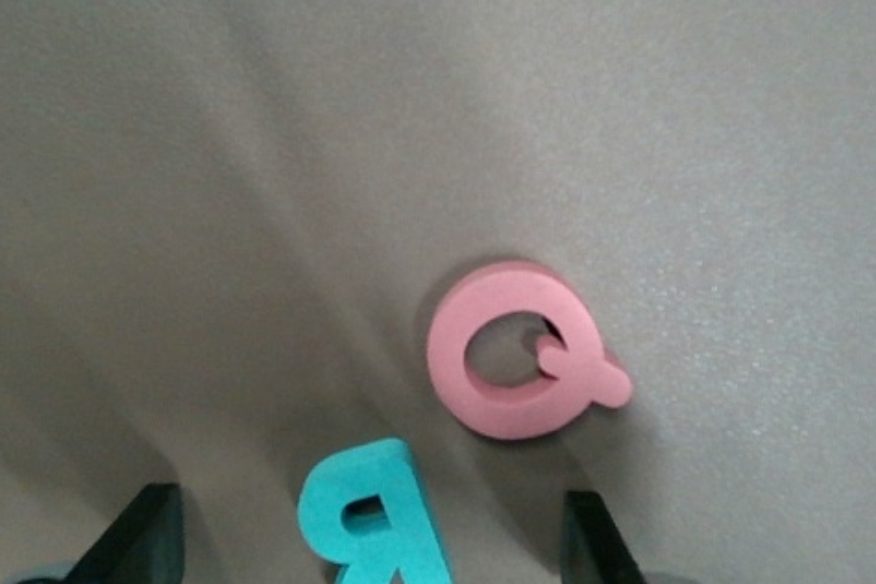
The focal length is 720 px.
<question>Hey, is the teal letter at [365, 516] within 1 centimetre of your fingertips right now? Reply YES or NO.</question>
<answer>NO.</answer>
